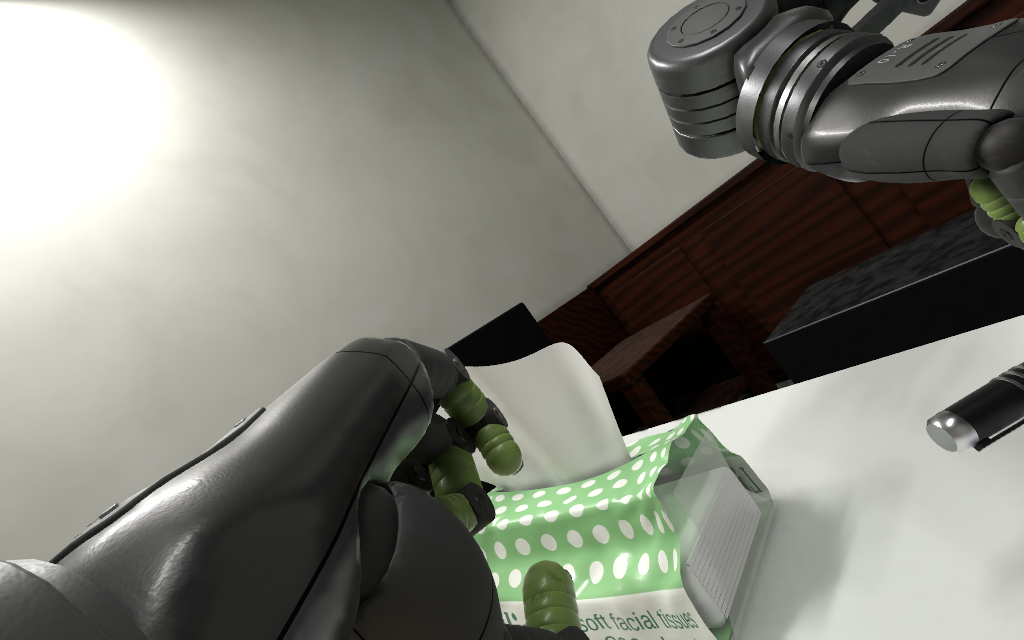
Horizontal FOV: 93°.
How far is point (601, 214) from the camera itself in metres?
2.54

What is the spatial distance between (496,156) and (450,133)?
0.24m

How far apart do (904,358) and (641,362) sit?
3.649ft

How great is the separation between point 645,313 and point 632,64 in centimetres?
107.4

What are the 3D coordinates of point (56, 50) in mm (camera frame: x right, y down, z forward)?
(-1461, -865, 1571)

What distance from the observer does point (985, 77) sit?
15.3 centimetres

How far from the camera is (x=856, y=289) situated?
1.25 m

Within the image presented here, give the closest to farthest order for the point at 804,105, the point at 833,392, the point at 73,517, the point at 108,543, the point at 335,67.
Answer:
the point at 108,543, the point at 804,105, the point at 833,392, the point at 73,517, the point at 335,67

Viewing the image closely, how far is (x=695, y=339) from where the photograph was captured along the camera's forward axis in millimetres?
2000

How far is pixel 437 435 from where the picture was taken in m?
0.17

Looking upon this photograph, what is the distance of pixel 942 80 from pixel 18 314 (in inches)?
70.89

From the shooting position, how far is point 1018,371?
15.2cm

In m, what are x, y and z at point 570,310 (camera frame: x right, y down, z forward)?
(0.254, -0.041, 2.128)

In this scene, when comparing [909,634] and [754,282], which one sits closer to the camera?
[909,634]

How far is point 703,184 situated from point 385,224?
4.459 feet

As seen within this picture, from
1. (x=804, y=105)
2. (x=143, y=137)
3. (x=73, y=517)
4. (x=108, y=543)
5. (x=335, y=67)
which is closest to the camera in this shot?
(x=108, y=543)

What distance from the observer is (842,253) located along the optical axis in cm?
150.1

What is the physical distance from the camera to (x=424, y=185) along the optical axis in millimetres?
2063

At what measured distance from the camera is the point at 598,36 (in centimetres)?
215.6

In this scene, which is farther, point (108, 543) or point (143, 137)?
point (143, 137)

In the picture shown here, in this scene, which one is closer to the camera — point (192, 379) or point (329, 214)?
point (192, 379)

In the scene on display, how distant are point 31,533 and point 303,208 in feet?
3.78

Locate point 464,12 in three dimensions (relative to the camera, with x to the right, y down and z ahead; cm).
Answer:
(-25.1, -162.7, 259.1)
